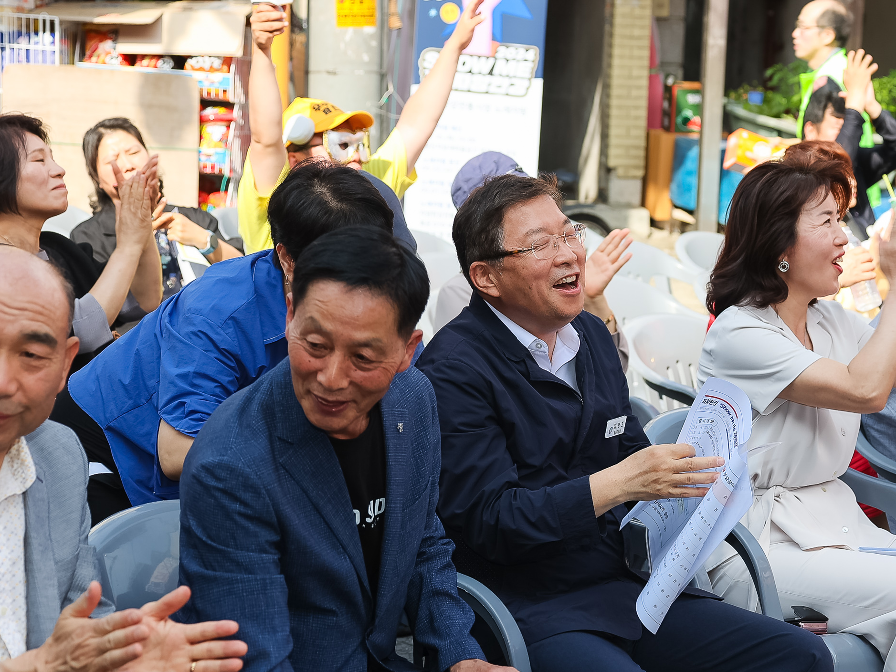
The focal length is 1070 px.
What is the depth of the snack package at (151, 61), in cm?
677.7
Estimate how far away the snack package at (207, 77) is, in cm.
675.0
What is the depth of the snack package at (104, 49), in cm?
681.6
